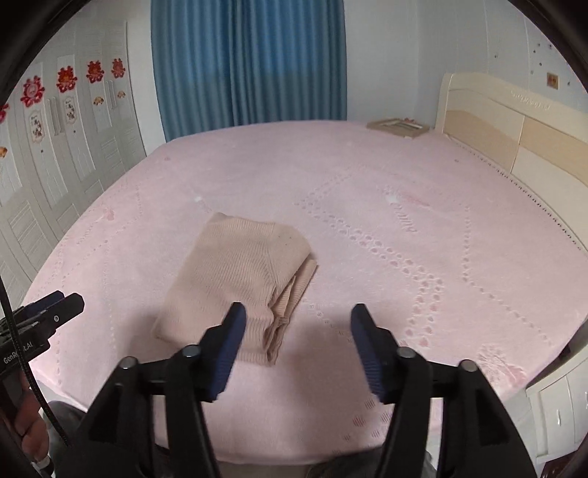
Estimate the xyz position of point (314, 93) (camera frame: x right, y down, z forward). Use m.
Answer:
(0.145, -1.433, 1.709)

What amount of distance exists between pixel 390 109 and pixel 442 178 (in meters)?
1.53

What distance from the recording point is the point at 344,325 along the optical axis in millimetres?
334

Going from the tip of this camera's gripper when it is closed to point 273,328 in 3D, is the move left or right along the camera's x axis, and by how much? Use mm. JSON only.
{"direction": "left", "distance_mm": 38}

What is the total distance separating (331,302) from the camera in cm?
36.8

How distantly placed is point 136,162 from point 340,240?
2436 mm

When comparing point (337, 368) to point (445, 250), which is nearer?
point (337, 368)

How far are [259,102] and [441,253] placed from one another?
6.449 feet

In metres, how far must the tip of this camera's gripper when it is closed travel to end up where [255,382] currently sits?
0.21

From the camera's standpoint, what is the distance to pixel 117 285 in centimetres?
38.9

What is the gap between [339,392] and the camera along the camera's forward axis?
257mm

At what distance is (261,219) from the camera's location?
1.787 ft

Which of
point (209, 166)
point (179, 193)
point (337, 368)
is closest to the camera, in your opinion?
point (337, 368)

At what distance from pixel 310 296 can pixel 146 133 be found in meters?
2.62

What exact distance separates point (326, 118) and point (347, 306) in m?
2.00

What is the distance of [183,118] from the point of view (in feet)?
5.76

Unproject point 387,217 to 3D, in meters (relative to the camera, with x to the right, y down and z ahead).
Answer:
(0.229, -0.086, 0.547)

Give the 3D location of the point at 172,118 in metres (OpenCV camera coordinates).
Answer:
(-1.264, -1.330, 1.734)

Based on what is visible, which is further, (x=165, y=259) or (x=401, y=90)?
(x=401, y=90)

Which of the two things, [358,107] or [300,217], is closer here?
[300,217]

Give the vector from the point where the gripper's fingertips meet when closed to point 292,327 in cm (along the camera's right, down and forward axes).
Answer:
(-1.0, 8.1, 20.7)

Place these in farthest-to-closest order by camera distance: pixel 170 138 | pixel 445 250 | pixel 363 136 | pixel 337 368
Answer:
pixel 170 138
pixel 363 136
pixel 445 250
pixel 337 368

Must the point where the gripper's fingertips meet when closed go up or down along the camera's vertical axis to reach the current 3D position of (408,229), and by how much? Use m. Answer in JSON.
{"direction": "up", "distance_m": 0.089}

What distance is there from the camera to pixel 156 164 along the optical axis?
98.3 cm

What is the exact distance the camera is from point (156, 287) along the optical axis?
0.39m

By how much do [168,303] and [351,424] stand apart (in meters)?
0.35

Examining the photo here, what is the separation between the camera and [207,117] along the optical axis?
70.78 inches
